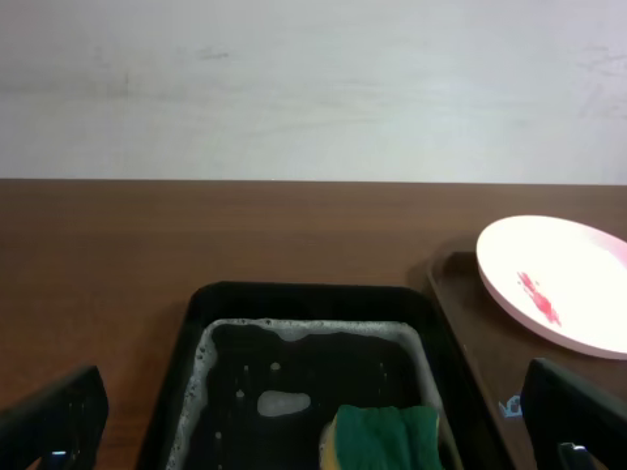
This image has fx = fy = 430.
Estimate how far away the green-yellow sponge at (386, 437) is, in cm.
24.8
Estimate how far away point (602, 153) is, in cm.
67.9
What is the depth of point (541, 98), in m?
0.623
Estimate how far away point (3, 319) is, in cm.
34.6
